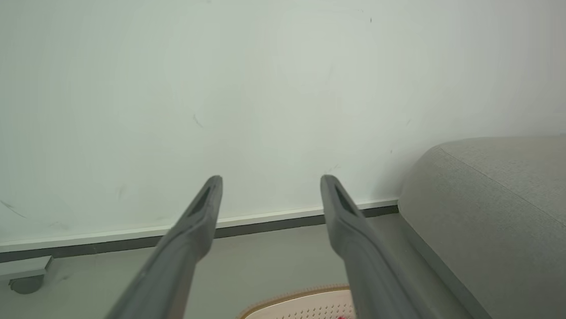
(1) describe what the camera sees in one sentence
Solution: Two grey gripper fingers point toward a pale wall and grey floor, with a rounded grey upholstered piece on the right and part of a beige perforated item at the bottom.
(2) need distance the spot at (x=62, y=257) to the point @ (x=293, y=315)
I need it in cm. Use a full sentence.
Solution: distance from the spot at (x=62, y=257) to the point @ (x=293, y=315) is roughly 60.6cm
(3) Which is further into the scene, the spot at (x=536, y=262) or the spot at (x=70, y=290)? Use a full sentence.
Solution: Of the spot at (x=536, y=262) and the spot at (x=70, y=290), the more remote from the camera is the spot at (x=70, y=290).
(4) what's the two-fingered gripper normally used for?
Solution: It's used for grasping and holding objects.
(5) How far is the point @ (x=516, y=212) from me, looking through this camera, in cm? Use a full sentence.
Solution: Looking through the camera, the point @ (x=516, y=212) is about 44.1cm away.
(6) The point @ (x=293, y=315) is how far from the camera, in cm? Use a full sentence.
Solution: Along the camera's viewing axis, the point @ (x=293, y=315) is 43.2cm out.
